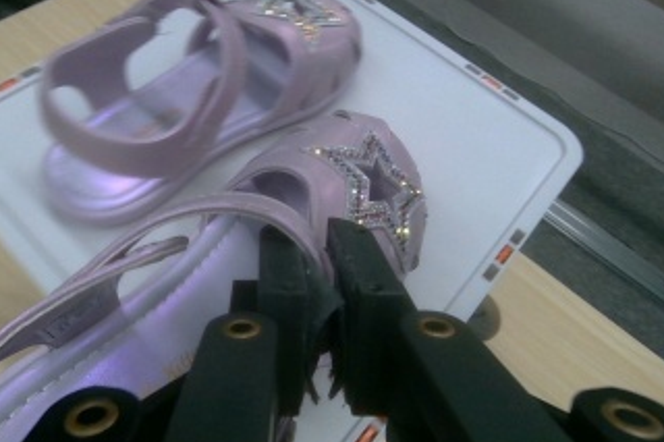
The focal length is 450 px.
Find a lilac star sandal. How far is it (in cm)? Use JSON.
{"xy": [264, 71], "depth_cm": 22.3}
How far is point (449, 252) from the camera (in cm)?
21.5
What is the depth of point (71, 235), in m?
0.19
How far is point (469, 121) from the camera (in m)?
0.25
